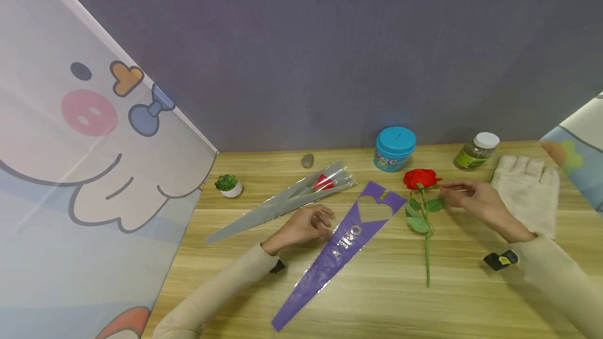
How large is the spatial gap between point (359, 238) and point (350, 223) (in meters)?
0.045

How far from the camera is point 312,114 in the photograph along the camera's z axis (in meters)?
0.554

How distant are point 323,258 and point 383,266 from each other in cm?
13.3

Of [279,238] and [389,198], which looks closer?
[279,238]

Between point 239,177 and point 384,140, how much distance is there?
45.8 centimetres

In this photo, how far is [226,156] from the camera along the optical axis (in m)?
0.759

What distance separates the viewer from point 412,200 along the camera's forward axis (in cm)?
54.5

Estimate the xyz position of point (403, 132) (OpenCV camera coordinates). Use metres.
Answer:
(0.254, -0.105, 0.540)

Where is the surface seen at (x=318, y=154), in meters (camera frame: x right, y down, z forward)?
(0.048, -0.056, 0.698)

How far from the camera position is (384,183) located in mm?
592

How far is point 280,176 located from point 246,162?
15.4cm

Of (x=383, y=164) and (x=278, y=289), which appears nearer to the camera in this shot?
(x=278, y=289)

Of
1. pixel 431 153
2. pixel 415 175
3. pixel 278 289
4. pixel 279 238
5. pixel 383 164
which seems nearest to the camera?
pixel 279 238

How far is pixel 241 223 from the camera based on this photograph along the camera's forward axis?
0.577m

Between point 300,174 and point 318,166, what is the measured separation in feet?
0.208

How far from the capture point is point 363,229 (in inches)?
20.77

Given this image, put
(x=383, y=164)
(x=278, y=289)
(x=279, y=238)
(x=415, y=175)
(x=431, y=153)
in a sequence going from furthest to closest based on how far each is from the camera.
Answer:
(x=431, y=153) > (x=383, y=164) > (x=415, y=175) > (x=278, y=289) > (x=279, y=238)

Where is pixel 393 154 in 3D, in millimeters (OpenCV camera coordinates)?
(235, -45, 557)

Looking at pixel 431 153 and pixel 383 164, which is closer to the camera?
pixel 383 164

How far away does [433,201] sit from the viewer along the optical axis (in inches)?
21.02

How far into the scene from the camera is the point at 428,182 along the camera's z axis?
21.62 inches

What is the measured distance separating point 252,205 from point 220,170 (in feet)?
0.692

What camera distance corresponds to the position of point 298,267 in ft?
1.652
